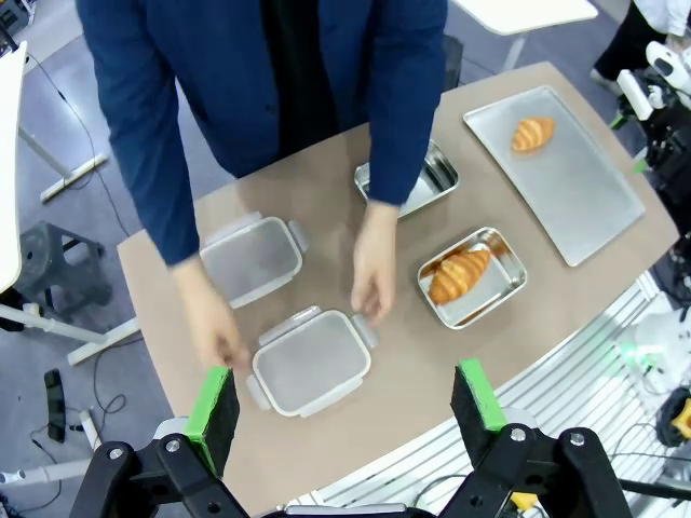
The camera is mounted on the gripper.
For this image, is the camera closer to the dark blue sleeve at [400, 97] or not, when compared with pixel [317, 366]? Yep.
For this image, is the camera closer to pixel [428, 300] or not, when compared with pixel [249, 17]? Nope.
For this image, is the camera closer to pixel [131, 217] or not, when compared with pixel [178, 386]? Nope.
